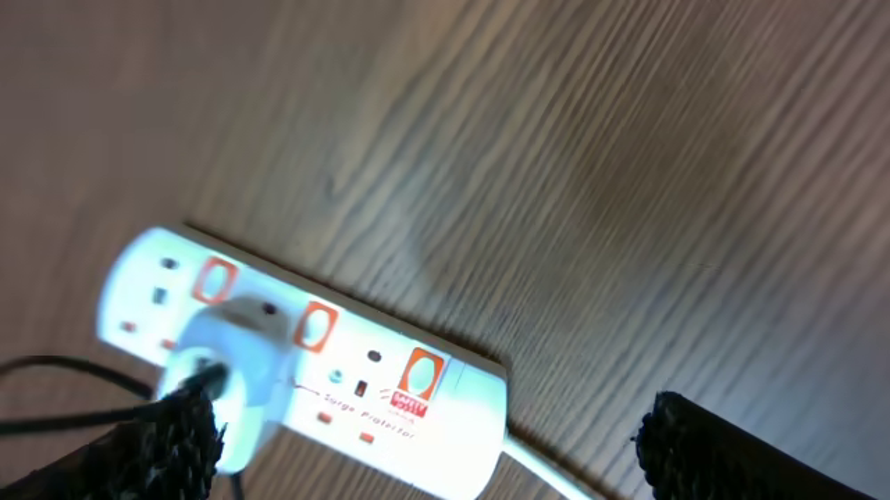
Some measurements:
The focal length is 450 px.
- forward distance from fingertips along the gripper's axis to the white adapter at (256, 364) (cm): 7.3
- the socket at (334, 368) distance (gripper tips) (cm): 12.7
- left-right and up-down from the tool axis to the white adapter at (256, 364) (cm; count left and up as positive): (7.5, -4.7)
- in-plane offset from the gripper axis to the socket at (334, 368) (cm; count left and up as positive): (5.0, -6.7)
